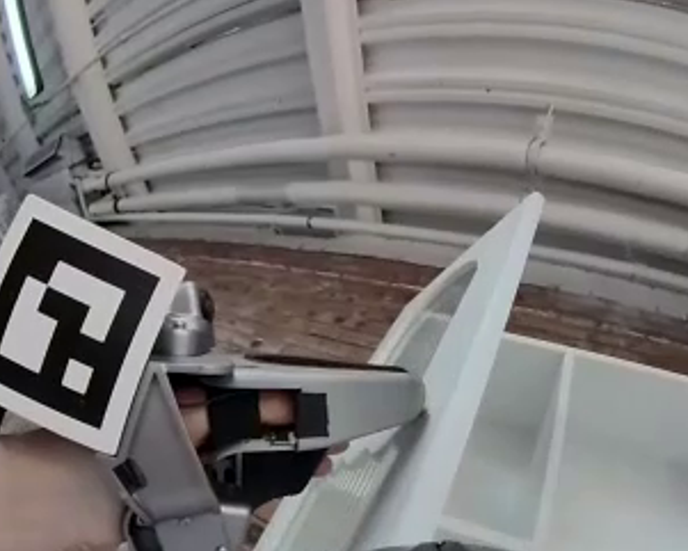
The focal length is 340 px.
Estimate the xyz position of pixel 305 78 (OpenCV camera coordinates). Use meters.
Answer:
(-0.204, -0.893, 1.598)

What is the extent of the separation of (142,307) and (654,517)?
0.761 meters

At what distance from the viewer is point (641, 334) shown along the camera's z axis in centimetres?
79.8

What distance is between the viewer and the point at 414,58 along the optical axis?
130.6 centimetres

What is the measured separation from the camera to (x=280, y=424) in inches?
5.34

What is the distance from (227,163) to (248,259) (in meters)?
0.422

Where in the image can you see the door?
(472, 341)

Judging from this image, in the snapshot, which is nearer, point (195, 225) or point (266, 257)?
point (266, 257)

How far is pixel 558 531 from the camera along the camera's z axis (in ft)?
1.278

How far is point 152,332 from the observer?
0.348 feet

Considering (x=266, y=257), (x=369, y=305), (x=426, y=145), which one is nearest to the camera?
(x=426, y=145)

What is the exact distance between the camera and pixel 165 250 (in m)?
2.023

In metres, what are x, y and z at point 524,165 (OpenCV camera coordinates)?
(0.485, -0.334, 0.903)

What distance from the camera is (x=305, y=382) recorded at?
0.135m

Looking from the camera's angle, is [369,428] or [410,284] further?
[410,284]

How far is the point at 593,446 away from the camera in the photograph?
0.493 m

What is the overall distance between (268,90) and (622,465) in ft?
6.612

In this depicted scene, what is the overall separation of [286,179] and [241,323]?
825mm
